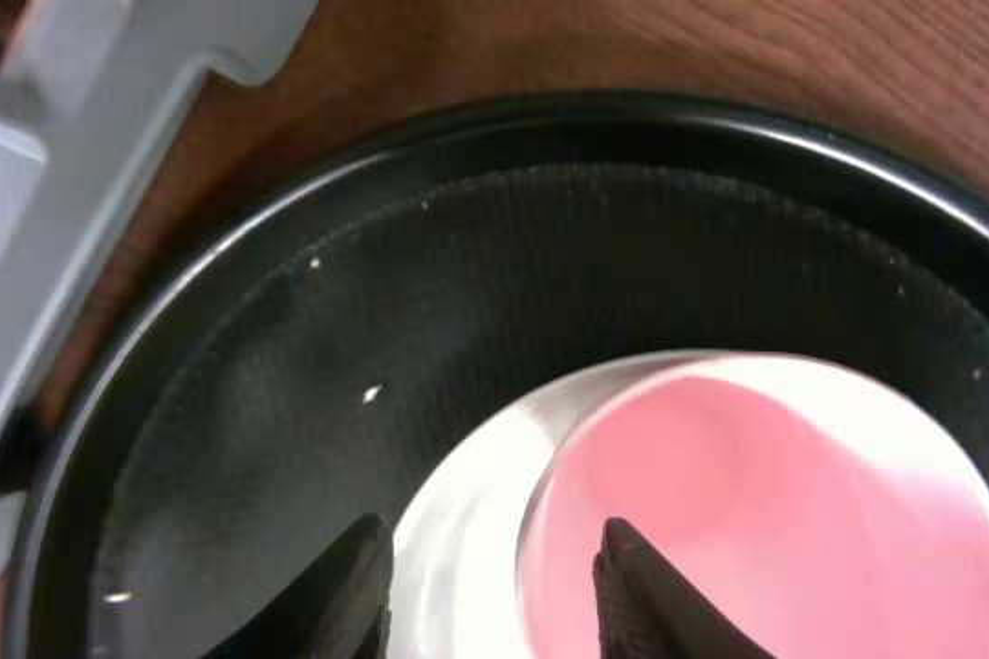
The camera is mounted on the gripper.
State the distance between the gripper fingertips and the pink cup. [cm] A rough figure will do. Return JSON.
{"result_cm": 12}
